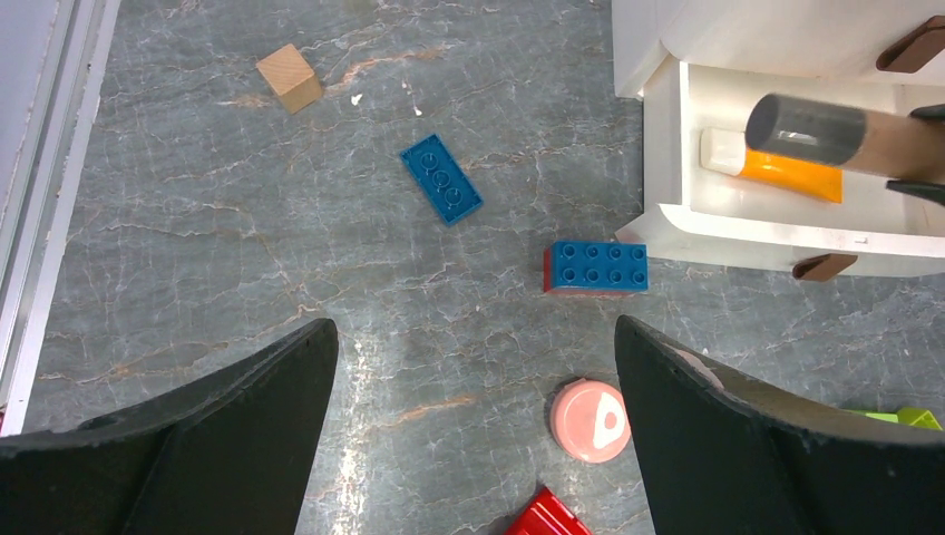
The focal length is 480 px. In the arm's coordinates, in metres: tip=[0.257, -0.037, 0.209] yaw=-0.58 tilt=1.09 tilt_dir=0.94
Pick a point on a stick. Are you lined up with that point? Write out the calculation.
Stick: pixel (848, 134)
Spot straight below the gripper: (451, 352)
Gap right in the picture ≈ 0.192 m
Gap up in the picture ≈ 0.099 m
Picture right, in the arm's axes = (cos(yaw), sin(yaw)) = (cos(-0.58), sin(-0.58)) = (0.836, -0.548)
Picture up, in the arm's axes = (-sin(yaw), cos(yaw)) = (0.548, 0.836)
Move = gap right × picture right + gap up × picture up = 0.192 × (0.836, -0.548) + 0.099 × (0.548, 0.836) = (0.215, -0.022) m
New position = tip + move = (0.257, -0.037) + (0.215, -0.022) = (0.472, -0.059) m
Distance to move = √(0.215² + (-0.022)²) = 0.216 m
Lined up (within 0.02 m)? 0.216 ≥ 0.02, so no
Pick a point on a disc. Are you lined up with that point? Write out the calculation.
Disc: pixel (590, 421)
Spot straight below the gripper: (451, 352)
Gap right in the picture ≈ 0.094 m
Gap up in the picture ≈ -0.048 m
Picture right, in the arm's axes = (cos(yaw), sin(yaw)) = (cos(-0.58), sin(-0.58)) = (0.836, -0.548)
Picture up, in the arm's axes = (-sin(yaw), cos(yaw)) = (0.548, 0.836)
Move = gap right × picture right + gap up × picture up = 0.094 × (0.836, -0.548) + (-0.048) × (0.548, 0.836) = (0.052, -0.092) m
New position = tip + move = (0.257, -0.037) + (0.052, -0.092) = (0.309, -0.129) m
Distance to move = √(0.052² + (-0.092)²) = 0.106 m
Lined up (within 0.02 m)? 0.106 ≥ 0.02, so no
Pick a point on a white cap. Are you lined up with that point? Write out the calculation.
White cap: pixel (722, 152)
Spot straight below the gripper: (451, 352)
Gap right in the picture ≈ 0.201 m
Gap up in the picture ≈ 0.144 m
Picture right, in the arm's axes = (cos(yaw), sin(yaw)) = (cos(-0.58), sin(-0.58)) = (0.836, -0.548)
Picture up, in the arm's axes = (-sin(yaw), cos(yaw)) = (0.548, 0.836)
Move = gap right × picture right + gap up × picture up = 0.201 × (0.836, -0.548) + 0.144 × (0.548, 0.836) = (0.247, 0.010) m
New position = tip + move = (0.257, -0.037) + (0.247, 0.010) = (0.504, -0.027) m
Distance to move = √(0.247² + 0.010²) = 0.247 m
Lined up (within 0.02 m)? 0.247 ≥ 0.02, so no
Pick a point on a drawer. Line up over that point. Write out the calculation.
Drawer: pixel (758, 239)
Spot straight below the gripper: (451, 352)
Gap right in the picture ≈ 0.186 m
Gap up in the picture ≈ 0.063 m
Picture right, in the arm's axes = (cos(yaw), sin(yaw)) = (cos(-0.58), sin(-0.58)) = (0.836, -0.548)
Picture up, in the arm's axes = (-sin(yaw), cos(yaw)) = (0.548, 0.836)
Move = gap right × picture right + gap up × picture up = 0.186 × (0.836, -0.548) + 0.063 × (0.548, 0.836) = (0.190, -0.049) m
New position = tip + move = (0.257, -0.037) + (0.190, -0.049) = (0.447, -0.086) m
Distance to move = √(0.190² + (-0.049)²) = 0.196 m
Lined up before the move (within 0.02 m)? 0.196 ≥ 0.02, so no
